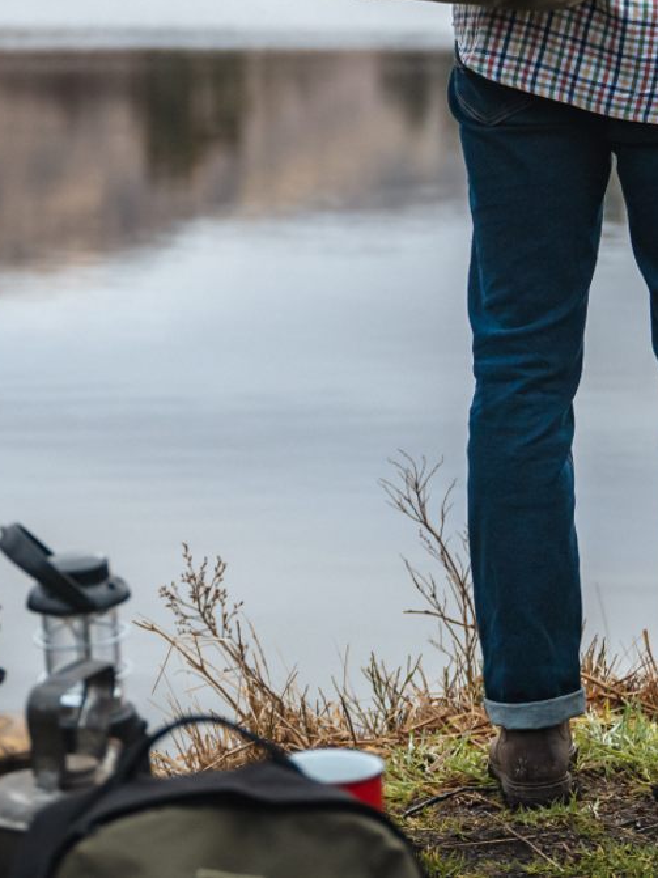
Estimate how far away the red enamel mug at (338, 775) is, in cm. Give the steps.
Edge pixels: (291, 753), (384, 796)
True size ≈ 10.9 cm
Apparent size = √((384 − 291)² + (796 − 753)²) = 102 px
Focal length ≈ 4430 px
Depth = focal length × true size / apparent size = 4430 × 10.9 / 102 = 473.4 cm
